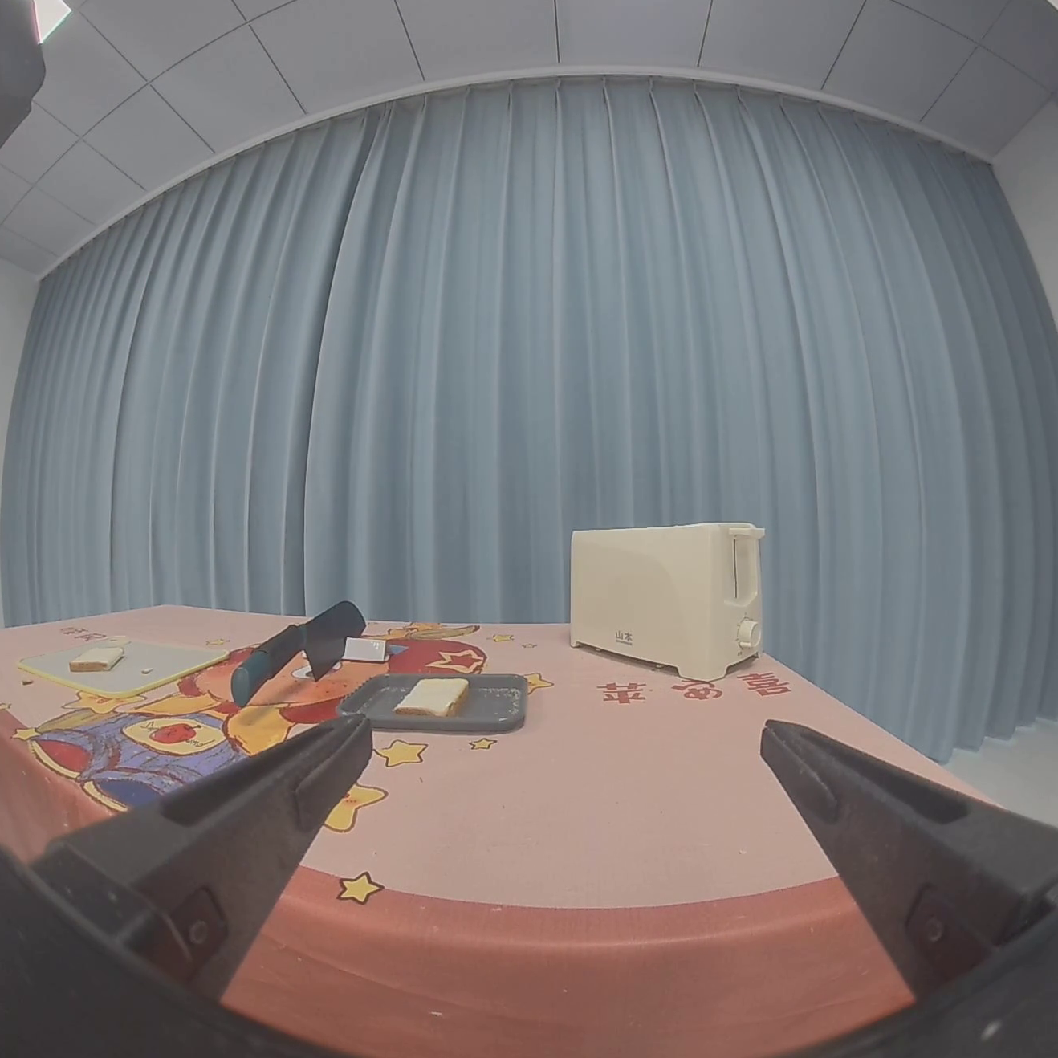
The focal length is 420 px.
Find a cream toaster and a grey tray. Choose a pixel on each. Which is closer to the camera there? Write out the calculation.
Cream toaster: pixel (674, 595), depth ≈ 41.9 cm
Grey tray: pixel (498, 697), depth ≈ 35.7 cm
Compare the depths: 35.7 < 41.9
Answer: grey tray
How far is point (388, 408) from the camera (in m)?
1.247
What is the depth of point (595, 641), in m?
0.509
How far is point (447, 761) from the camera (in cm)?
25.3
